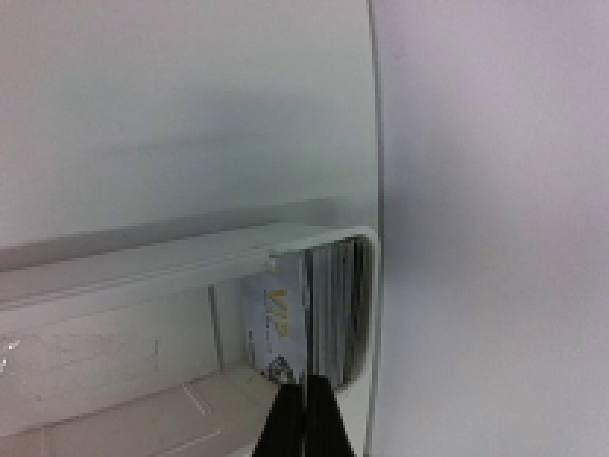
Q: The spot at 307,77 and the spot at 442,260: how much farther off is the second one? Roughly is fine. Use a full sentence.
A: From the camera, the spot at 442,260 is more distant than the spot at 307,77 by 7 centimeters.
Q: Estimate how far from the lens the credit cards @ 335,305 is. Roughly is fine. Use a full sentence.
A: Seen from the camera, the credit cards @ 335,305 lie at a depth of 16 centimeters.
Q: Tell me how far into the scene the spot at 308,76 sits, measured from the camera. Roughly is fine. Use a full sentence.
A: Looking through the camera, the spot at 308,76 is about 19 centimeters away.
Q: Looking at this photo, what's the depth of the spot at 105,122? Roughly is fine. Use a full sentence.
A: The range from the camera to the spot at 105,122 is 12 centimeters.
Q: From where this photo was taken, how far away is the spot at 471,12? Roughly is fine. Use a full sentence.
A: From the look of it, the spot at 471,12 is 18 centimeters from the camera.
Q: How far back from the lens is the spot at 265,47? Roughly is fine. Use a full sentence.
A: The distance from the camera to the spot at 265,47 is 17 centimeters.
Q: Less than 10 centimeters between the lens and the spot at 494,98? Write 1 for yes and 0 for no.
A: 0
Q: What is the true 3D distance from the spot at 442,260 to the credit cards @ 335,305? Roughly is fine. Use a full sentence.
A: The distance from the spot at 442,260 to the credit cards @ 335,305 is 15 centimeters.
